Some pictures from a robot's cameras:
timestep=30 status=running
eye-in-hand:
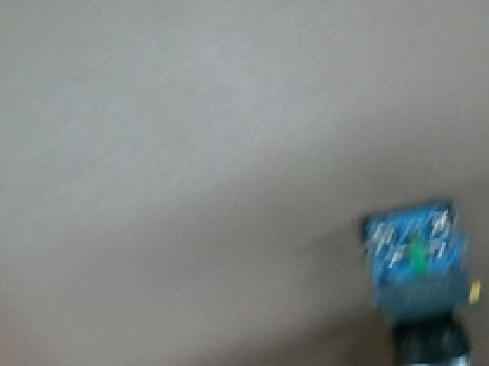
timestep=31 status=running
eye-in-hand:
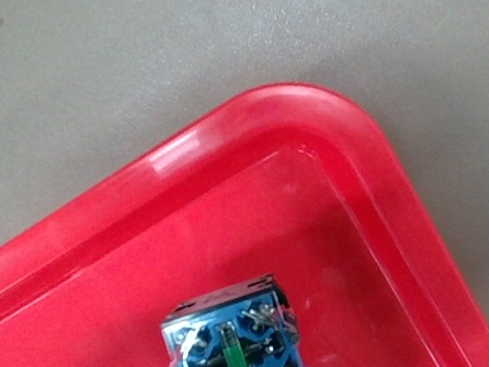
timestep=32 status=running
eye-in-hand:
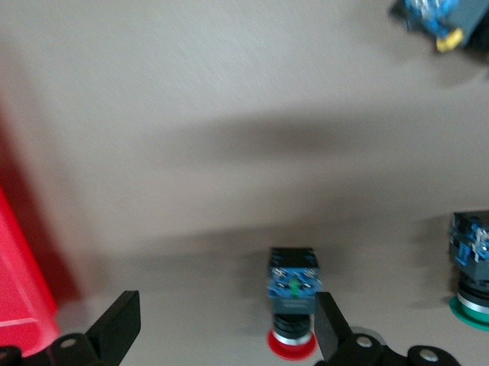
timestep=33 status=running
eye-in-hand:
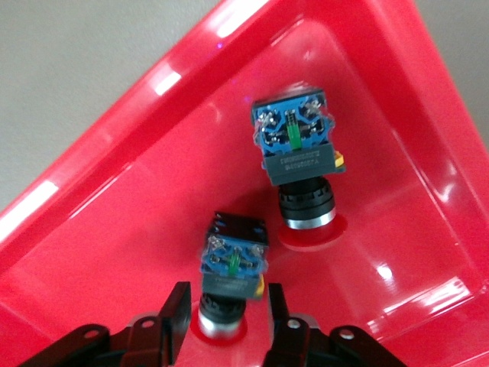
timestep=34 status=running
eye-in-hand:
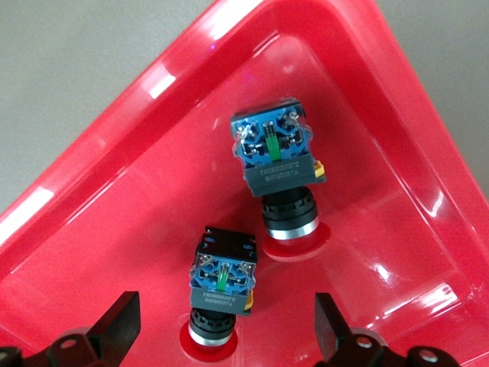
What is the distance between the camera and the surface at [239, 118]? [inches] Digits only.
5.3
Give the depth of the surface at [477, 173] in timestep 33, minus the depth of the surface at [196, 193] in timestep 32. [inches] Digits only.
-3.0
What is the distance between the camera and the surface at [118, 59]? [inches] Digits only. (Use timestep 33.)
5.9
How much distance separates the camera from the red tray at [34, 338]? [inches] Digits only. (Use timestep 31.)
8.3
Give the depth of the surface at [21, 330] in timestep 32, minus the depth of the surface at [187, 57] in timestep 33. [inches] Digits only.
5.2
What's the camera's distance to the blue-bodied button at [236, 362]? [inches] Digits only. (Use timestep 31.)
5.1
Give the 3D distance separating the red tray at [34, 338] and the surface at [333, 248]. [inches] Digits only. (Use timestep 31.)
5.1
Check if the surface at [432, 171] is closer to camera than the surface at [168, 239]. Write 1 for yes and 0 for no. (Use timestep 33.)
1
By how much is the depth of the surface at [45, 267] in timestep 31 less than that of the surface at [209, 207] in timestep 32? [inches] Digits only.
1.6
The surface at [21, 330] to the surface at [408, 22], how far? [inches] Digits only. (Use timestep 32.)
14.6
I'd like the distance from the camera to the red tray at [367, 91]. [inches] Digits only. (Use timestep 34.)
5.4
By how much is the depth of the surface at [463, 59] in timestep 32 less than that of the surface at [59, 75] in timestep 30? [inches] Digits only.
3.5
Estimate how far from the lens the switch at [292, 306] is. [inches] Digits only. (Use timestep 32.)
8.0
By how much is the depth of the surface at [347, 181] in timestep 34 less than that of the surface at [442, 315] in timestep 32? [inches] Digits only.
2.5
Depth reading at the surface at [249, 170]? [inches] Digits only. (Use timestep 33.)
6.7
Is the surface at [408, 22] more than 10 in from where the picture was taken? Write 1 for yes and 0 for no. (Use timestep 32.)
0
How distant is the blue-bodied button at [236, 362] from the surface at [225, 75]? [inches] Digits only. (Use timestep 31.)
4.1
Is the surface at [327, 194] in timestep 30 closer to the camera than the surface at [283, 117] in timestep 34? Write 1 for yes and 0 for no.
0
